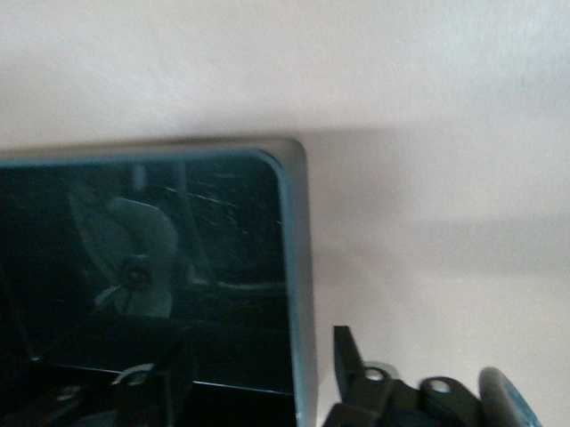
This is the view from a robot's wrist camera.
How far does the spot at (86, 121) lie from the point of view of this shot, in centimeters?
25.1 centimeters
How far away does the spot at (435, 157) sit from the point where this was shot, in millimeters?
209 millimeters
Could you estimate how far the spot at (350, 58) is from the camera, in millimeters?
200 millimeters
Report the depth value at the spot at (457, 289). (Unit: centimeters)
23.5 centimeters
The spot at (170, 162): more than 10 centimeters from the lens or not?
yes
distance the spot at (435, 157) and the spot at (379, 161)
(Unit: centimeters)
3.3 centimeters
